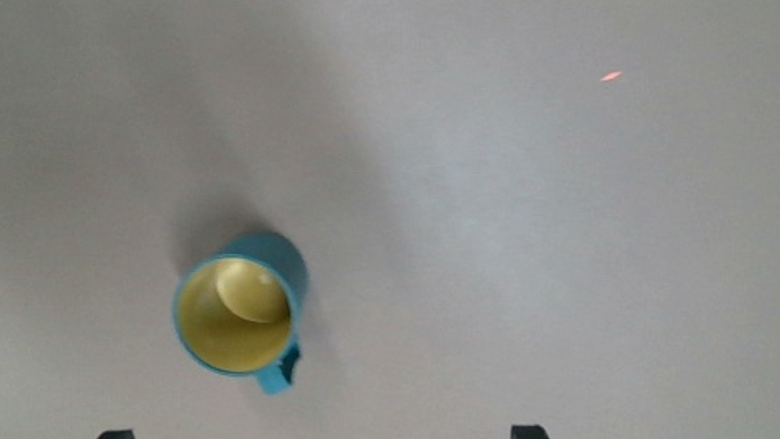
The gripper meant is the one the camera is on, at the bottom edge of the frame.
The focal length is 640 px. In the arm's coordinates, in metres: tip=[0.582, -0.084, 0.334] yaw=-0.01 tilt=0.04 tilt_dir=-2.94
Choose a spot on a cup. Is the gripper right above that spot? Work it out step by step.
Cup: at (240, 298)
Where the gripper would land: (363, 232)
Error right in the picture ≈ -0.095 m
Error up in the picture ≈ -0.049 m
Picture right, in the arm's axes = (cos(yaw), sin(yaw)) = (cos(-0.01), sin(-0.01)) = (1.000, -0.010)
Picture up, in the arm's axes = (-sin(yaw), cos(yaw)) = (0.010, 1.000)
Move = error right × picture right + error up × picture up = -0.095 × (1.000, -0.010) + (-0.049) × (0.010, 1.000) = (-0.095, -0.048) m
Target = tip + move = (0.582, -0.084) + (-0.095, -0.048) = (0.487, -0.132) m
Distance to move = √((-0.095)² + (-0.048)²) = 0.106 m
Lined up (within 0.02 m)? 0.106 ≥ 0.02, so no
